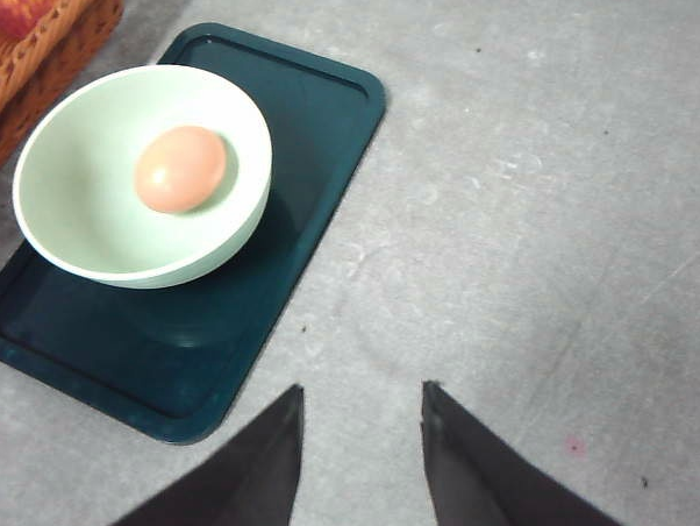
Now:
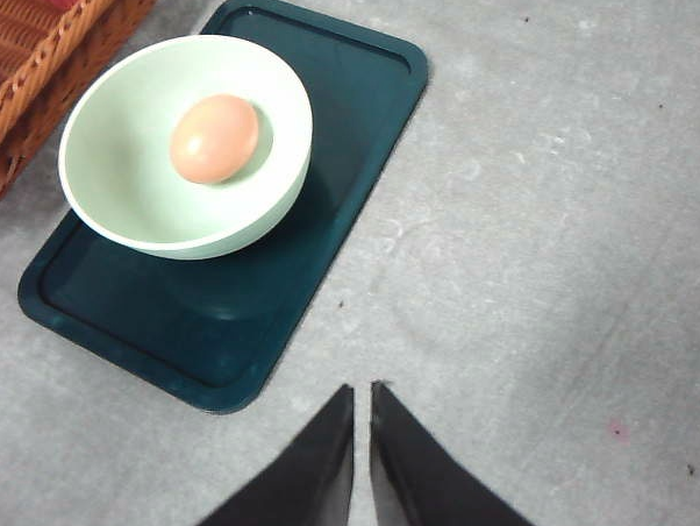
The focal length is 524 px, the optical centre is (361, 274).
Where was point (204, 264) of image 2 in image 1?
[164, 293]
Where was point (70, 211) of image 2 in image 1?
[24, 240]
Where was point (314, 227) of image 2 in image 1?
[276, 253]
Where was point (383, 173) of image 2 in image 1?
[343, 199]
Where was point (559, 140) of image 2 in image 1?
[512, 165]
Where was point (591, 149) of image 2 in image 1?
[542, 174]
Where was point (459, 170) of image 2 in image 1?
[418, 195]
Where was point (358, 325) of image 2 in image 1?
[321, 349]
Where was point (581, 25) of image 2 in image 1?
[530, 55]
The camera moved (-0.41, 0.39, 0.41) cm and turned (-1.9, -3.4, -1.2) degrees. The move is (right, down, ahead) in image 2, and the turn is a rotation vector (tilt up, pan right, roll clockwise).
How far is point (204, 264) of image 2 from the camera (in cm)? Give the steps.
In image 1: (164, 293)
Lens distortion: small
Corrected for the turn = (164, 293) rotated by (1.9, 3.4, 1.2) degrees = (199, 272)
Parallax in y = 272 − 264 = 8 px, too small to triangulate
Estimated depth ≈ 31.6 cm
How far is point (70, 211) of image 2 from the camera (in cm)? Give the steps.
In image 1: (24, 240)
Lens distortion: small
Corrected for the turn = (24, 240) rotated by (1.9, 3.4, 1.2) degrees = (66, 217)
Parallax in y = 217 − 211 = 6 px, too small to triangulate
Estimated depth ≈ 33.3 cm
